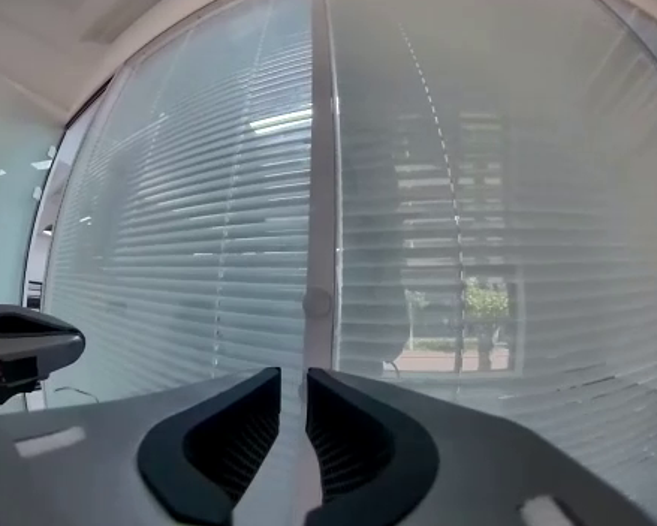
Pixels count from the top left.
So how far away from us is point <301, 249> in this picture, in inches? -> Approximately 9.6 inches
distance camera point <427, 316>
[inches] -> Approximately 8.0 inches
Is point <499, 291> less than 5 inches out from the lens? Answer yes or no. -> No
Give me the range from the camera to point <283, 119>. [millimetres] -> Approximately 279 millimetres
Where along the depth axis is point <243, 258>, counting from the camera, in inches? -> Approximately 10.2 inches
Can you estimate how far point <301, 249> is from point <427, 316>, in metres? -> Approximately 0.144 metres
